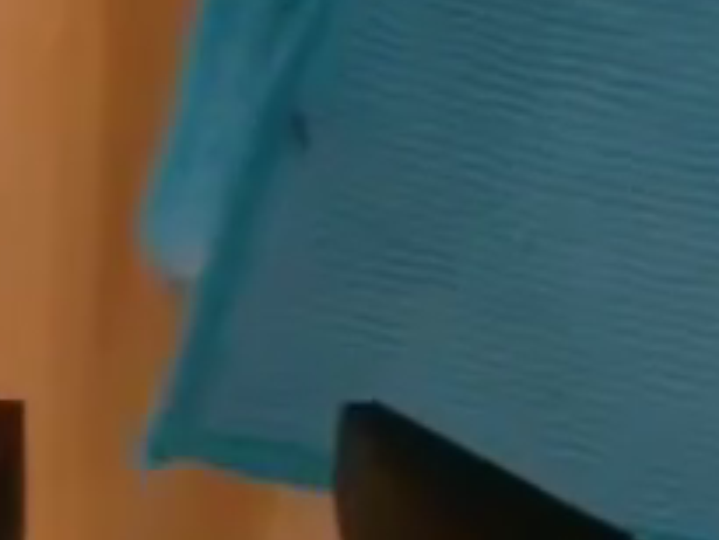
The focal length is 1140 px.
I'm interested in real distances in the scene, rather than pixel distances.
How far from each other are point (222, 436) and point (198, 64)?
48 mm

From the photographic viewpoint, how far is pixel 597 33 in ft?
0.448

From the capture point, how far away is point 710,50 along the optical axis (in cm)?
13.6

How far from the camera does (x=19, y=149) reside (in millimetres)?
146

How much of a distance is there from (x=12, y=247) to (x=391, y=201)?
0.167ft

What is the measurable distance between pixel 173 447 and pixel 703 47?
7.9cm

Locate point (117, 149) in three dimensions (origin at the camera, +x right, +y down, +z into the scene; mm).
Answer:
(-32, -16, 145)

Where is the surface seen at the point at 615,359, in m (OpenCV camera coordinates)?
(0.029, 0.011, 0.143)

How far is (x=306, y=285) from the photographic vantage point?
0.143m

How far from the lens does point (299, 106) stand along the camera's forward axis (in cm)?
14.0

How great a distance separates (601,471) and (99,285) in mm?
66

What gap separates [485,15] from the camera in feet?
0.449

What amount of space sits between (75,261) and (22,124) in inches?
0.77

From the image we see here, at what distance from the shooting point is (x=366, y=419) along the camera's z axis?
10.4 cm

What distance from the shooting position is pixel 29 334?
15.0cm

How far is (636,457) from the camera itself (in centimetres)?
14.5

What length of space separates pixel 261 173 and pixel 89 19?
30 mm

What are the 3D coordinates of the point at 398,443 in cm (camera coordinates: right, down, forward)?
(0.3, 1.4, 9.7)
